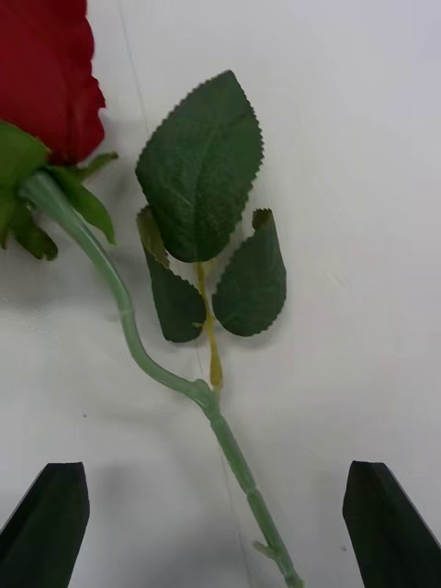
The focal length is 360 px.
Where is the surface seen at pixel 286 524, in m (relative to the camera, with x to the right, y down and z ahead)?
(0.027, 0.091, 0.141)

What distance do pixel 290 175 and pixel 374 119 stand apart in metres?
0.060

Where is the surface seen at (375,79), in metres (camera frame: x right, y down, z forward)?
(0.081, -0.112, 0.185)

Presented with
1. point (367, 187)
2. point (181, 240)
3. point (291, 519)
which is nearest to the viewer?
point (181, 240)

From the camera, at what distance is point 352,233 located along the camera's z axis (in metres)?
0.168

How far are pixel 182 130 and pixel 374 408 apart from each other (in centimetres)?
13.8

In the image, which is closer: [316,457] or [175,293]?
[175,293]

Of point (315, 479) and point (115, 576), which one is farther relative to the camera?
point (315, 479)

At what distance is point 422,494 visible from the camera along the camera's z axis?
0.159m

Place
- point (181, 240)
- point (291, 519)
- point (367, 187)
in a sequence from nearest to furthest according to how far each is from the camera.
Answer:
point (181, 240)
point (291, 519)
point (367, 187)

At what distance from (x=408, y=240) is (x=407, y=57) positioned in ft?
0.340

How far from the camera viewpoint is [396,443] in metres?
0.159

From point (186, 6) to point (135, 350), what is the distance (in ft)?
0.516

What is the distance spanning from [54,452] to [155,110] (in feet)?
0.454

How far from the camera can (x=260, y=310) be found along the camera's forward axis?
0.423 ft

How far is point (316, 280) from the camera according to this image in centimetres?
15.9

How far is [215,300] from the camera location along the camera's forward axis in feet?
0.409

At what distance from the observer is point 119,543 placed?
4.93 inches

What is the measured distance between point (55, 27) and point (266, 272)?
0.092m

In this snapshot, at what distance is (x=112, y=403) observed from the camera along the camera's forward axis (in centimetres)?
13.1

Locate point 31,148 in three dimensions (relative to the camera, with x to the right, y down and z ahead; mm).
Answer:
(-45, -36, 87)

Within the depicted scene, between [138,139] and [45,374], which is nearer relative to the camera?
[45,374]

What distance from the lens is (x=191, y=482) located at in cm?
13.4
